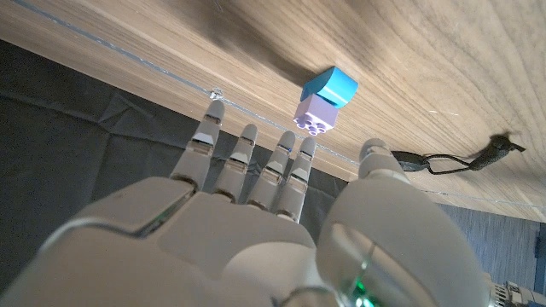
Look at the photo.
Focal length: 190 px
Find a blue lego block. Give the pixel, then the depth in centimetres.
x=331, y=85, 17 centimeters
